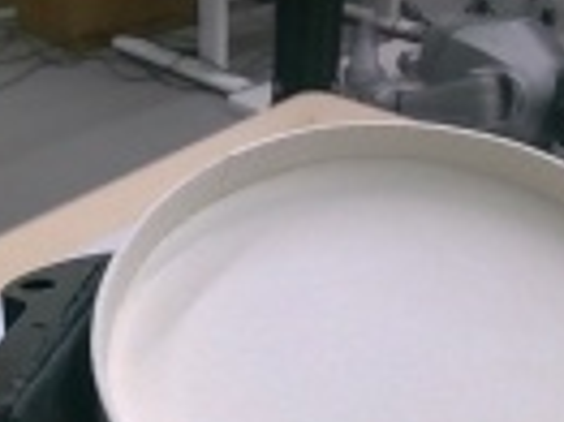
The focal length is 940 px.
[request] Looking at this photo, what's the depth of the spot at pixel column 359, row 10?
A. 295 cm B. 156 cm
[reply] A
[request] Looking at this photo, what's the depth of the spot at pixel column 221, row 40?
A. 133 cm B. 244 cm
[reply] B
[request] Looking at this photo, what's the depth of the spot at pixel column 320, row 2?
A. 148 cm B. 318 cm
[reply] A
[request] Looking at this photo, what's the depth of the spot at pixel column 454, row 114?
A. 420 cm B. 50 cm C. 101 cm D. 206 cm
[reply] D
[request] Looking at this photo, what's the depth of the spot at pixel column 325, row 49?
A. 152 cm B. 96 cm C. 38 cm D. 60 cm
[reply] A
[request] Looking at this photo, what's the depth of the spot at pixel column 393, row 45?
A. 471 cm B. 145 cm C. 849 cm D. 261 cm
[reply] D
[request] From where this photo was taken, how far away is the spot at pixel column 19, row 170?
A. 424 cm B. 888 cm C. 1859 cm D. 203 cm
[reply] D
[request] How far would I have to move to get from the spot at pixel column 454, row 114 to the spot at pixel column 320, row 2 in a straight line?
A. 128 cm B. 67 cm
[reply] B
